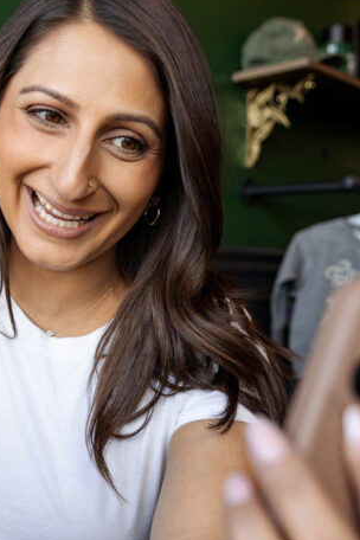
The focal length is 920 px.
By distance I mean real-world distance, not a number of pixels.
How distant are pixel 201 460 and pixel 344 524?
0.63 meters

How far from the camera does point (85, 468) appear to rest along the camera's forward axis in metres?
1.20

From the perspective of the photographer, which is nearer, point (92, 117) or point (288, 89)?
point (92, 117)

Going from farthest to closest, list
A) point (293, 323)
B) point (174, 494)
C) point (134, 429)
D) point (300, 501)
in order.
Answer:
point (293, 323) > point (134, 429) > point (174, 494) > point (300, 501)

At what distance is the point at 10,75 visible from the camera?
131 centimetres

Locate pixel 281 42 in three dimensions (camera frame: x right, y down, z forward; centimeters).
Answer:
(29, -66, 280)

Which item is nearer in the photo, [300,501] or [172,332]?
[300,501]

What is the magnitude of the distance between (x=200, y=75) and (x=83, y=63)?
0.53ft

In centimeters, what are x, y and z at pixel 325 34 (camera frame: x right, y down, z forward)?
(48, -77, 320)

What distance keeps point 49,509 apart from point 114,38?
63 cm

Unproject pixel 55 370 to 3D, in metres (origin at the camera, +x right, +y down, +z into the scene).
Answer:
(-0.17, 0.14, 1.26)

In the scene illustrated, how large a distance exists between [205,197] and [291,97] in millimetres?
1796

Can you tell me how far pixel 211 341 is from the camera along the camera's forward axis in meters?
1.22

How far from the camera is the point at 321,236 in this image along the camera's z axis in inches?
106

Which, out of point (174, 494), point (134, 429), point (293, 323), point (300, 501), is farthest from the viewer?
point (293, 323)

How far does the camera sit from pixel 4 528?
1194mm

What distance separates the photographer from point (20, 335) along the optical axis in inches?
50.6

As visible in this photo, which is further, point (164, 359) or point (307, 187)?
point (307, 187)

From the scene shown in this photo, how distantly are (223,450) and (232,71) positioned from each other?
2.04 metres

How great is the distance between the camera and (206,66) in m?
1.29

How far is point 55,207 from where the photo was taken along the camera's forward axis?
126 cm

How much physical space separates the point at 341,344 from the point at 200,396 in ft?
2.45

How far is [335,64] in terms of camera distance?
2964mm
